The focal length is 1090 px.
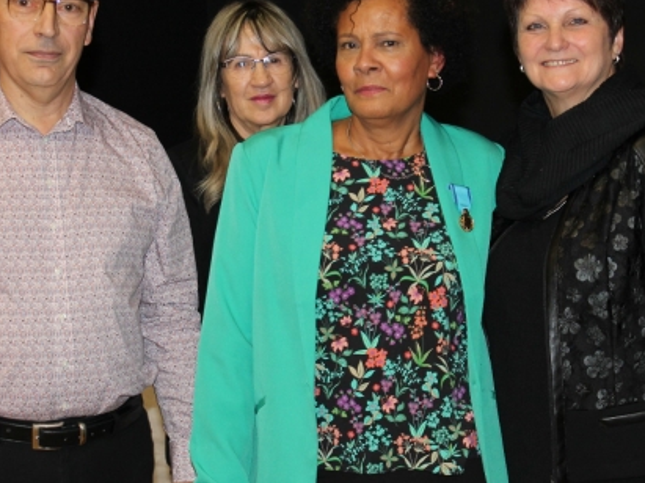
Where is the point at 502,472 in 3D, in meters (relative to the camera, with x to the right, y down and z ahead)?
(0.37, 0.47, 2.22)

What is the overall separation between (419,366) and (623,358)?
387mm

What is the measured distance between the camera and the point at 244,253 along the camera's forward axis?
89.5 inches

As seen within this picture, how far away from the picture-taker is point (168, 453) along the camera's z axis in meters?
2.76

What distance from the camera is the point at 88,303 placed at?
2404mm

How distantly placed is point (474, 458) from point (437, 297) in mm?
332

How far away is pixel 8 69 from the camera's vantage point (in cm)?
240

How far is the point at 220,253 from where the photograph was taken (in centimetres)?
228

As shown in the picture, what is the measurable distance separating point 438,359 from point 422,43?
2.25 feet

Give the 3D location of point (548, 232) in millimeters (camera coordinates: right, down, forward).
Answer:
(447, -17, 2162)

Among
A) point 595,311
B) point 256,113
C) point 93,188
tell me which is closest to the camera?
point 595,311

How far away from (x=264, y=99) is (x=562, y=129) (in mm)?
1144

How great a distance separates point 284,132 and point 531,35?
0.56m

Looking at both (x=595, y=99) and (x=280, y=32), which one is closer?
(x=595, y=99)

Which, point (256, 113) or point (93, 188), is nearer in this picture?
point (93, 188)

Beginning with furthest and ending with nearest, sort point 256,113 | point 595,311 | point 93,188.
point 256,113, point 93,188, point 595,311

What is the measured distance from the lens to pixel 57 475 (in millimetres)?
2373

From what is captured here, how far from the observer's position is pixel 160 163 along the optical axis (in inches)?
103

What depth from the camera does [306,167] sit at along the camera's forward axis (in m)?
2.27

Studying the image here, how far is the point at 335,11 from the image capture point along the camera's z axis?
7.90ft

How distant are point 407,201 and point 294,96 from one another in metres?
1.07

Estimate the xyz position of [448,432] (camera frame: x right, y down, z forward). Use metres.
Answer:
(0.25, 0.38, 2.16)

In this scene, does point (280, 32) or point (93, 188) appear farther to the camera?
point (280, 32)
